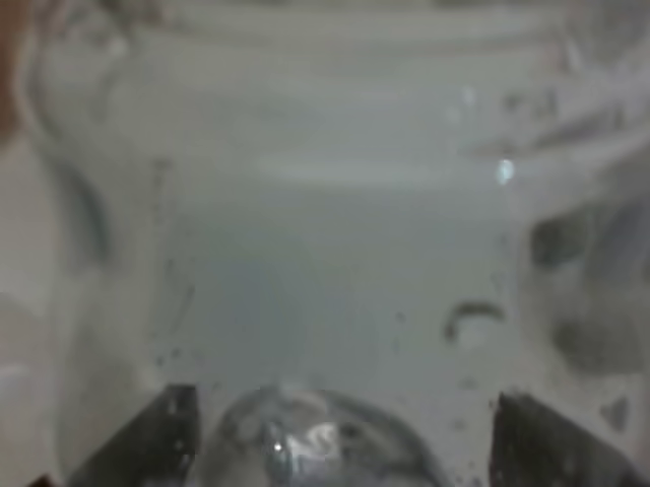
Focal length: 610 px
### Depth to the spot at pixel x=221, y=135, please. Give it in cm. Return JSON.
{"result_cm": 24.0}

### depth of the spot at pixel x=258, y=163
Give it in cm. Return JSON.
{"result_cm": 23.8}

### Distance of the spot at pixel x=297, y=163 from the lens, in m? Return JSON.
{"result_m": 0.241}

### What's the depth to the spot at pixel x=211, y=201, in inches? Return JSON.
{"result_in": 9.1}

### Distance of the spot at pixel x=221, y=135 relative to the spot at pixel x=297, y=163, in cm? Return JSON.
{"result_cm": 3.1}

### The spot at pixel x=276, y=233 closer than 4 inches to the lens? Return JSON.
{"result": false}

